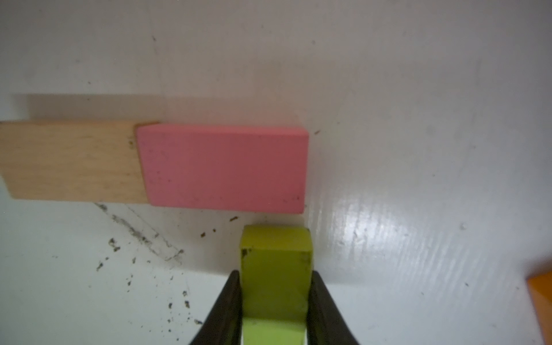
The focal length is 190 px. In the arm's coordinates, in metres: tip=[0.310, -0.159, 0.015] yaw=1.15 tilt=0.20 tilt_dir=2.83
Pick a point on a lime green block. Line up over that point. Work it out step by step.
Lime green block: pixel (276, 254)
Spot straight below the gripper: (275, 280)
Offset right in the image: about 0.001 m
Offset up in the image: about 0.025 m
Image right, in the arm's axes = (cos(yaw), sin(yaw)) = (cos(1.15), sin(1.15)) = (0.408, 0.913)
Image up, in the arm's axes = (-sin(yaw), cos(yaw)) = (-0.913, 0.408)
Move = offset right * image right + offset up * image up = 0.001 * (0.408, 0.913) + 0.025 * (-0.913, 0.408) = (-0.022, 0.011) m
Goal = tip + move = (0.310, -0.159) + (-0.022, 0.011) = (0.288, -0.148) m
Distance to move = sqrt((-0.022)^2 + 0.011^2) = 0.025 m
Lined up before the move (within 0.02 m)? 0.025 >= 0.02, so no
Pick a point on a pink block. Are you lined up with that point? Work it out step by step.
Pink block: pixel (224, 170)
Spot straight below the gripper: (275, 280)
Offset right in the image: about -0.018 m
Offset up in the image: about 0.057 m
Image right, in the arm's axes = (cos(yaw), sin(yaw)) = (cos(1.15), sin(1.15)) = (0.408, 0.913)
Image up, in the arm's axes = (-sin(yaw), cos(yaw)) = (-0.913, 0.408)
Move = offset right * image right + offset up * image up = -0.018 * (0.408, 0.913) + 0.057 * (-0.913, 0.408) = (-0.059, 0.007) m
Goal = tip + move = (0.310, -0.159) + (-0.059, 0.007) = (0.251, -0.152) m
Distance to move = sqrt((-0.059)^2 + 0.007^2) = 0.059 m
Lined up (within 0.02 m)? 0.059 >= 0.02, so no
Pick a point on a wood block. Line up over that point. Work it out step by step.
Wood block: pixel (69, 161)
Spot straight below the gripper: (275, 280)
Offset right in the image: about -0.078 m
Offset up in the image: about 0.058 m
Image right, in the arm's axes = (cos(yaw), sin(yaw)) = (cos(1.15), sin(1.15)) = (0.408, 0.913)
Image up, in the arm's axes = (-sin(yaw), cos(yaw)) = (-0.913, 0.408)
Move = offset right * image right + offset up * image up = -0.078 * (0.408, 0.913) + 0.058 * (-0.913, 0.408) = (-0.085, -0.048) m
Goal = tip + move = (0.310, -0.159) + (-0.085, -0.048) = (0.225, -0.207) m
Distance to move = sqrt((-0.085)^2 + (-0.048)^2) = 0.098 m
Lined up before the move (within 0.02 m)? 0.098 >= 0.02, so no
